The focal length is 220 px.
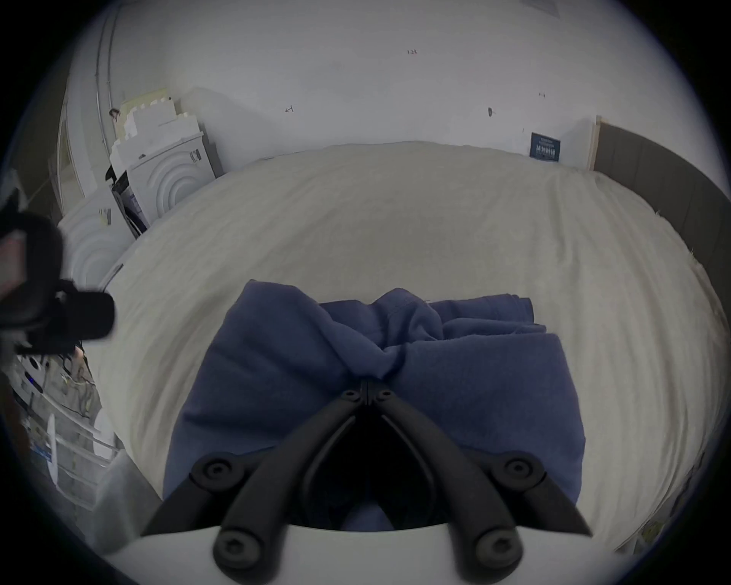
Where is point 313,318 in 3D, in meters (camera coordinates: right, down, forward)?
(-0.027, 0.013, 0.111)

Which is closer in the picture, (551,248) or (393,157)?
(551,248)

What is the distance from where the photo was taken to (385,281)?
17.8 centimetres

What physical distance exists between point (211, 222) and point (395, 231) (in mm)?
386

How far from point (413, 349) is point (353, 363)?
0.031 metres

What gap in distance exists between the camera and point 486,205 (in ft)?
0.831

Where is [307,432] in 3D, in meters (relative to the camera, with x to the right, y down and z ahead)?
(-0.020, 0.048, 0.063)

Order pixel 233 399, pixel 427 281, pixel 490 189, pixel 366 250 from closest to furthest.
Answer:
pixel 233 399, pixel 427 281, pixel 366 250, pixel 490 189

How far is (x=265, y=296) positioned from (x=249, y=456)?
8.0cm

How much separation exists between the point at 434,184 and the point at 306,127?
980 millimetres

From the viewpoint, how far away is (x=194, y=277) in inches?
9.06

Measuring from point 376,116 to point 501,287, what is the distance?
1037mm

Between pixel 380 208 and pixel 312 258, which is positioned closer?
pixel 312 258

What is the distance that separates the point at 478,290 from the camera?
6.27 inches

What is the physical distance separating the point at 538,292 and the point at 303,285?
209 mm

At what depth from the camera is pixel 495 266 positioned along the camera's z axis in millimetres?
174

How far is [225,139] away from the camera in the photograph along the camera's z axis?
962 mm

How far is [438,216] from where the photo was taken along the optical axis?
24.2cm

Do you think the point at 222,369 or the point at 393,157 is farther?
the point at 393,157

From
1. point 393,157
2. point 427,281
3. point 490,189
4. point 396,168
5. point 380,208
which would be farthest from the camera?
point 393,157

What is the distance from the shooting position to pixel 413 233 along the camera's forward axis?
0.221m

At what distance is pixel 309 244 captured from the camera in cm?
23.1

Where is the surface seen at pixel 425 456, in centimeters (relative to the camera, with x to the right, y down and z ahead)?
(1.8, 5.0, 5.2)
